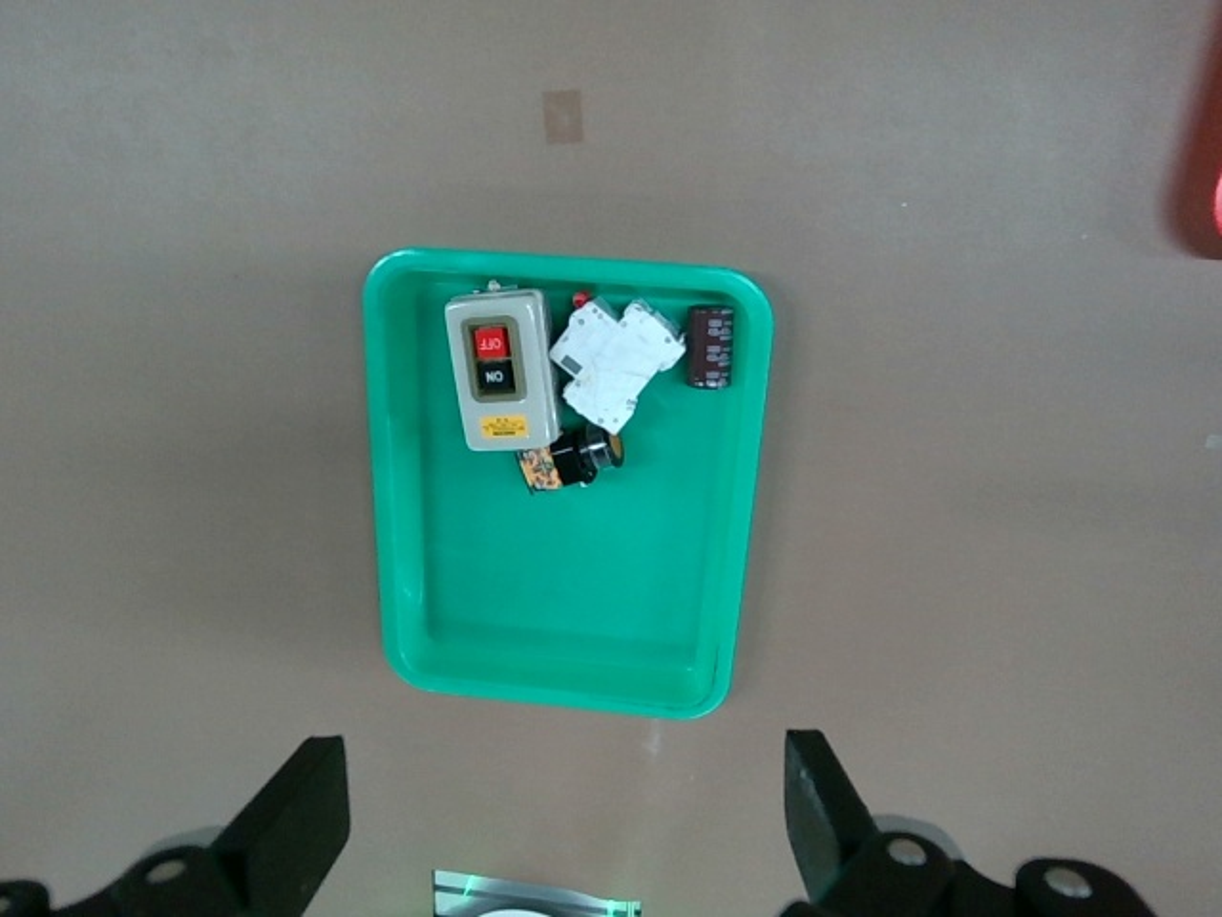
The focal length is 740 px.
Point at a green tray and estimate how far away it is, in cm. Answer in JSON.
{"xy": [571, 612], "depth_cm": 57.1}
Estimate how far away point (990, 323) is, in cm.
46.8
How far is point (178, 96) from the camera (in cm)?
47.4
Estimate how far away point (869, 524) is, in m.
0.522
